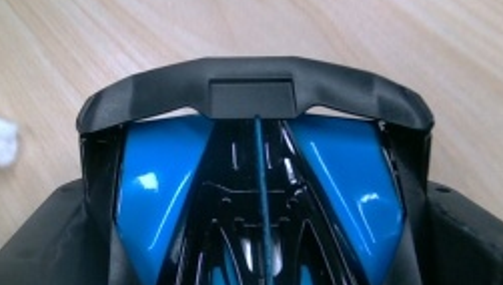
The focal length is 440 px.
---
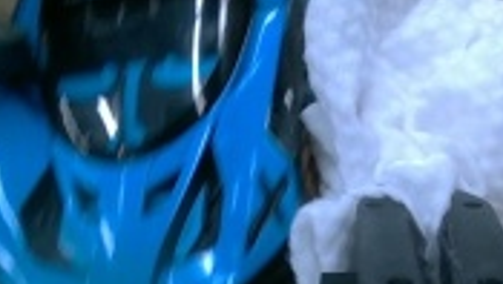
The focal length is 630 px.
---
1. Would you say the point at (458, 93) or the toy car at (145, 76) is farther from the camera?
the toy car at (145, 76)
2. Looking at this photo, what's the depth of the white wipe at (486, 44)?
roughly 0.096 metres
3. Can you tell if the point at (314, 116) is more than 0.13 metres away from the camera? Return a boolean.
false
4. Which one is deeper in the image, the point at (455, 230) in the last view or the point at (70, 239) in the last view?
the point at (70, 239) in the last view
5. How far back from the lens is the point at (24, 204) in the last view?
roughly 0.119 metres
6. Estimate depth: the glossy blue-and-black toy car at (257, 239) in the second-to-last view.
roughly 0.069 metres
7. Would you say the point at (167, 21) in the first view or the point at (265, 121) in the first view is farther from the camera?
the point at (167, 21) in the first view
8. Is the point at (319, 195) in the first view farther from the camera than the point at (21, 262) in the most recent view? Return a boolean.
false
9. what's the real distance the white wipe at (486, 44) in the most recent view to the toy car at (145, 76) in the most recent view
roughly 0.063 metres
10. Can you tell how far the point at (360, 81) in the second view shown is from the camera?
roughly 0.098 metres
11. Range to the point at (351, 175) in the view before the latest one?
roughly 0.073 metres
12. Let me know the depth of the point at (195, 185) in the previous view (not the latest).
roughly 0.071 metres
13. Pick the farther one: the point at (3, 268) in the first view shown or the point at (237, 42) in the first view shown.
the point at (237, 42) in the first view shown
